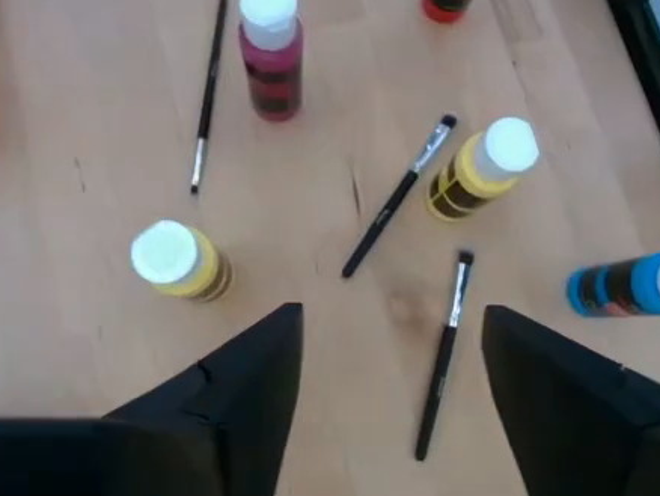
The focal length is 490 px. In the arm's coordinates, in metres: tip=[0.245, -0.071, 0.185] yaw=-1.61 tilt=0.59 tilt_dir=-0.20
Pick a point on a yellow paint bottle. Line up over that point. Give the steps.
Yellow paint bottle: at (498, 154)
Where the gripper would land: (329, 344)
Offset right in the picture ≈ 0.072 m
Offset up in the picture ≈ 0.085 m
Picture right, in the arm's axes = (cos(yaw), sin(yaw)) = (cos(-1.61), sin(-1.61)) = (-0.039, -0.999)
Picture up, in the arm's axes = (-sin(yaw), cos(yaw)) = (0.999, -0.039)
Move = offset right × picture right + offset up × picture up = 0.072 × (-0.039, -0.999) + 0.085 × (0.999, -0.039) = (0.082, -0.075) m
Target = tip + move = (0.245, -0.071) + (0.082, -0.075) = (0.327, -0.146) m
Distance to move = √(0.082² + (-0.075)²) = 0.111 m
Lined up already (within 0.02 m)? 0.111 ≥ 0.02, so no
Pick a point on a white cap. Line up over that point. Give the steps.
White cap: at (270, 0)
Where the gripper would land: (329, 344)
Offset right in the picture ≈ -0.037 m
Offset up in the picture ≈ 0.154 m
Picture right, in the arm's axes = (cos(yaw), sin(yaw)) = (cos(-1.61), sin(-1.61)) = (-0.039, -0.999)
Picture up, in the arm's axes = (-sin(yaw), cos(yaw)) = (0.999, -0.039)
Move = offset right × picture right + offset up × picture up = -0.037 × (-0.039, -0.999) + 0.154 × (0.999, -0.039) = (0.155, 0.031) m
Target = tip + move = (0.245, -0.071) + (0.155, 0.031) = (0.400, -0.040) m
Distance to move = √(0.155² + 0.031²) = 0.158 m
Lined up already (within 0.02 m)? 0.158 ≥ 0.02, so no
